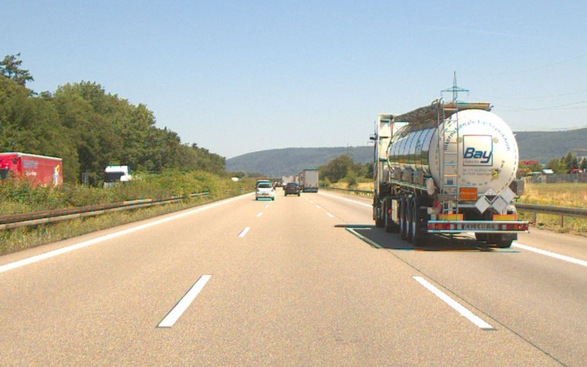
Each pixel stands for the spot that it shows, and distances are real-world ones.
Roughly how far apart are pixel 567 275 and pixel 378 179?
1807cm

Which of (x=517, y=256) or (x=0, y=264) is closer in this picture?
(x=0, y=264)

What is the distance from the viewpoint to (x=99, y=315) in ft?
38.0

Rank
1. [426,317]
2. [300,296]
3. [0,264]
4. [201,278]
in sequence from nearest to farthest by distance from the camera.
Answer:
[426,317] < [300,296] < [201,278] < [0,264]

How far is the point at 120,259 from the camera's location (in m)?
19.8

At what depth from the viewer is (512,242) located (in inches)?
941

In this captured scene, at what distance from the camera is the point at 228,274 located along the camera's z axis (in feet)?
55.1

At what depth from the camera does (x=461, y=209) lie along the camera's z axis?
72.4ft

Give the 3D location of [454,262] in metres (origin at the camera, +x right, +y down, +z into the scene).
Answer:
(3.18, 1.50, 19.41)

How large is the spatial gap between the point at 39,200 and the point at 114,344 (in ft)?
62.6

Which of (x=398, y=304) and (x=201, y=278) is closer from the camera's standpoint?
(x=398, y=304)

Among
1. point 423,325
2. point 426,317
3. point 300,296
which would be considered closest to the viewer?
point 423,325

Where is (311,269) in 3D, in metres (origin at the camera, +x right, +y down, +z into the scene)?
(0.32, 1.47, 17.69)

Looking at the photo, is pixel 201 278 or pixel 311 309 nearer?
pixel 311 309

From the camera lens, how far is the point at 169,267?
59.1 ft

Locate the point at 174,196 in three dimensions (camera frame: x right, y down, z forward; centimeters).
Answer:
(-673, 69, 5611)

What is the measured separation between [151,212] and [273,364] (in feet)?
117

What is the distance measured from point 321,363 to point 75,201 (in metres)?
25.2

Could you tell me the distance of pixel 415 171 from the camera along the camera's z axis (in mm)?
25245

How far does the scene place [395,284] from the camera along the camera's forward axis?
15.1 meters

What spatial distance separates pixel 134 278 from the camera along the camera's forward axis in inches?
622

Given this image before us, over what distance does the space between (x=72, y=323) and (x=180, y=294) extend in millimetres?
2932

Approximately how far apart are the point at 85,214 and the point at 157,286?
1687 cm
